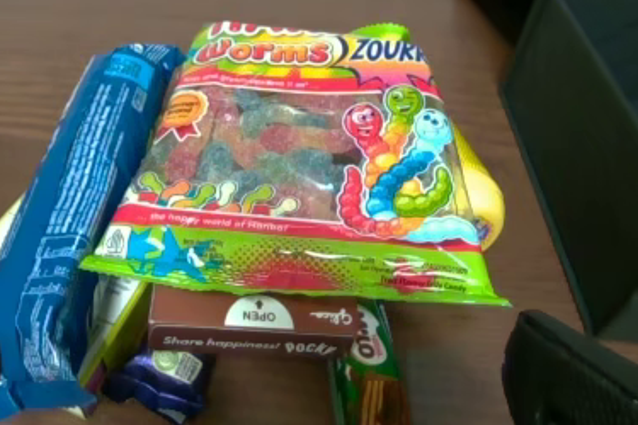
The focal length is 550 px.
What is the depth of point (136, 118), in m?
0.253
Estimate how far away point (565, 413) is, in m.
0.079
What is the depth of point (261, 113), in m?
0.239
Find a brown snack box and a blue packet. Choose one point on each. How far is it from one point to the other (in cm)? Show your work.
Brown snack box: pixel (203, 322), depth ≈ 19.1 cm
Blue packet: pixel (36, 294), depth ≈ 18.3 cm
Gap across the image ≈ 5.6 cm
Depth gap = 19.1 − 18.3 = 0.8 cm
Distance = √(gap across the image² + depth gap²) = √(5.6² + 0.8²) = 5.7 cm
